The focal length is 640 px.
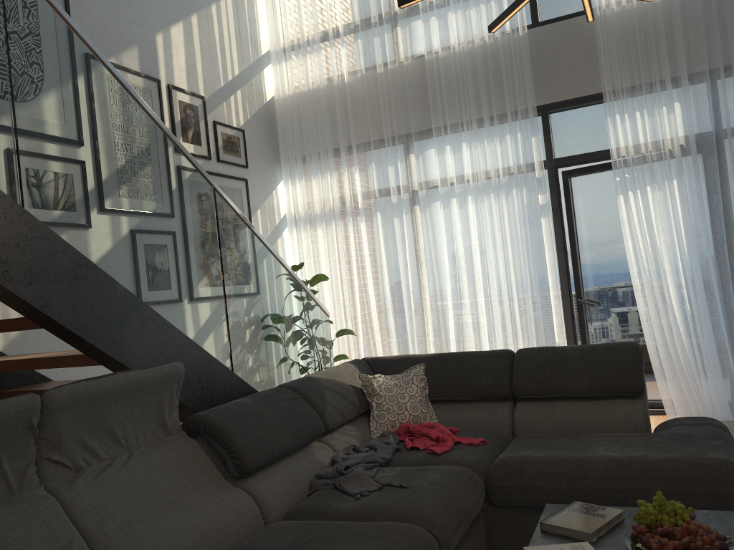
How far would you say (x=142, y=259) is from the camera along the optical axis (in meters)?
2.60

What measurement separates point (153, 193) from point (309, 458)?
52.3 inches

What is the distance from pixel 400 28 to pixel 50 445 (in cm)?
445

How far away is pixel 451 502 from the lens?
2.31 meters

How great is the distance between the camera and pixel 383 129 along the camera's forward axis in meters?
5.39

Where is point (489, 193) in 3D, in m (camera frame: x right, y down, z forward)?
(0.99, -0.67, 5.15)

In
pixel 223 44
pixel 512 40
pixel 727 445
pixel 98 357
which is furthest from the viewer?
pixel 223 44

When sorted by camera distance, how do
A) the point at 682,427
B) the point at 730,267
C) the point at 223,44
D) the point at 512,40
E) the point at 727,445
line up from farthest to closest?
the point at 223,44 → the point at 512,40 → the point at 730,267 → the point at 682,427 → the point at 727,445

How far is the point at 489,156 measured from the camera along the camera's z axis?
501 cm

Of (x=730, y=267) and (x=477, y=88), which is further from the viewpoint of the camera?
(x=477, y=88)

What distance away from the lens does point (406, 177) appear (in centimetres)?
533

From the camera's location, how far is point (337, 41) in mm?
5649

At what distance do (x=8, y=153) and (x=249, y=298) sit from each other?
140cm

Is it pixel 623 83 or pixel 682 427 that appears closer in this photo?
pixel 682 427

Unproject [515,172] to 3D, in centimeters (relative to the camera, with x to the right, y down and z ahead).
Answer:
(115, -80, 496)

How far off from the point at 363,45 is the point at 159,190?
324 cm

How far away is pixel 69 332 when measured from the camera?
2.21 metres

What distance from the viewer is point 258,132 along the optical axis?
18.5 feet

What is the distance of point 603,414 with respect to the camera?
312 cm

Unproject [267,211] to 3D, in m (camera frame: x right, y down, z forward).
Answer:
(-0.89, -0.56, 5.64)

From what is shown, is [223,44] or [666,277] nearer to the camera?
[666,277]

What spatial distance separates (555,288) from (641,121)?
1349mm

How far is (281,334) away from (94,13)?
2422 mm
